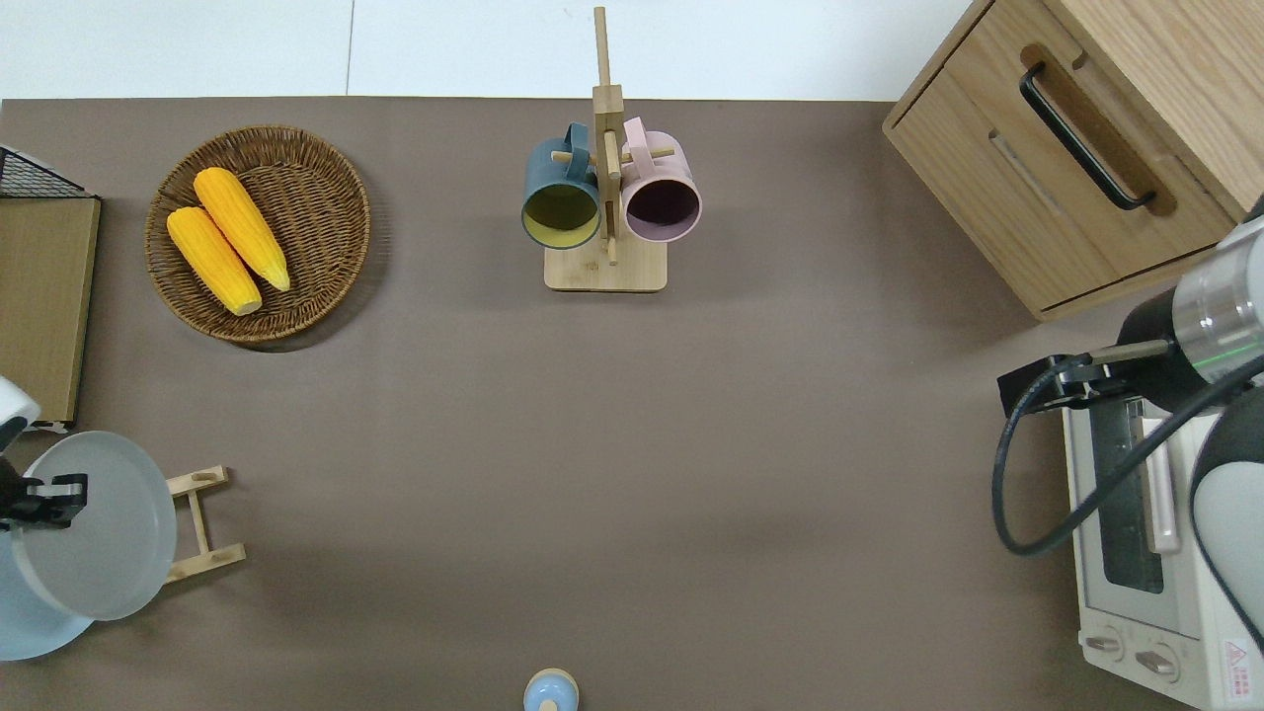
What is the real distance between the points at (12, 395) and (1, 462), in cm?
7.6
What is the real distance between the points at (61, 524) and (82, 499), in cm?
9.1
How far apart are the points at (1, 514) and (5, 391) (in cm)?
10.6
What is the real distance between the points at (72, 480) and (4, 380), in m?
0.12
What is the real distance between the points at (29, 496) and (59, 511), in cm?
5.3
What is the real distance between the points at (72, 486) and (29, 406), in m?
0.11
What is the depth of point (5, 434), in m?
0.49
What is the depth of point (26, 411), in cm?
49.2
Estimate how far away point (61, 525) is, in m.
0.63
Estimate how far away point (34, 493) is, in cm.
55.4
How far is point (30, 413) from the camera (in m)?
0.50
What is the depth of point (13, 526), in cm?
59.4
